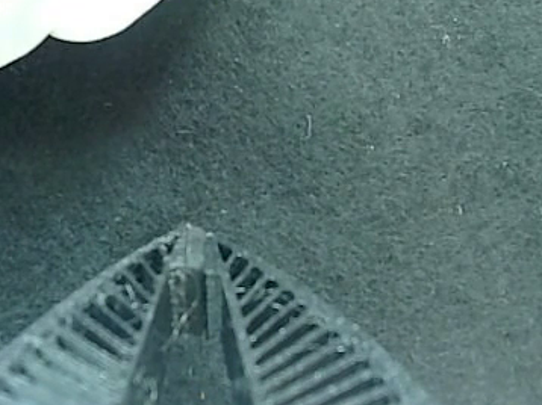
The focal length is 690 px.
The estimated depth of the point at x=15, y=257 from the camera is 142 mm.
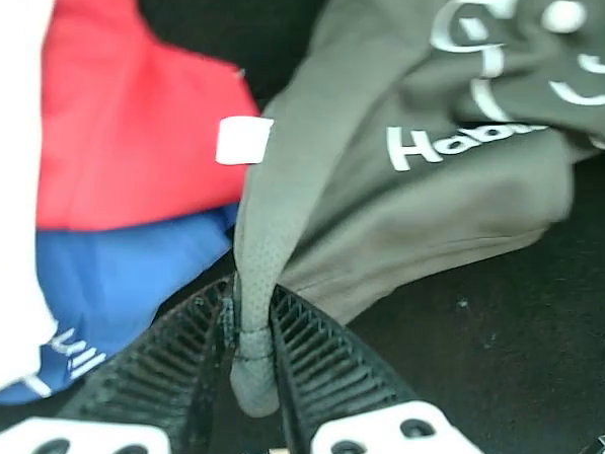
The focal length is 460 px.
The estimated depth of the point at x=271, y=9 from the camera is 208 mm.
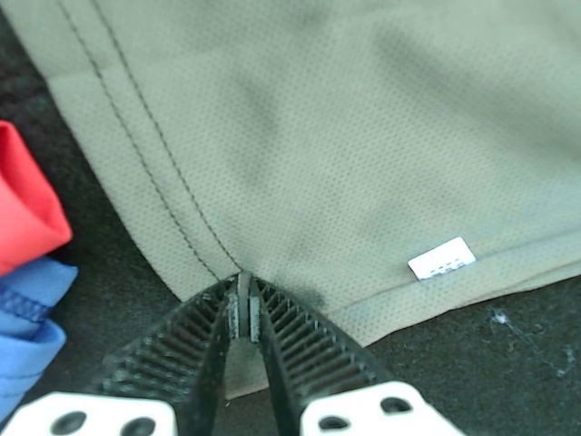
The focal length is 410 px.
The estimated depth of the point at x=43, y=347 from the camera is 119 mm.
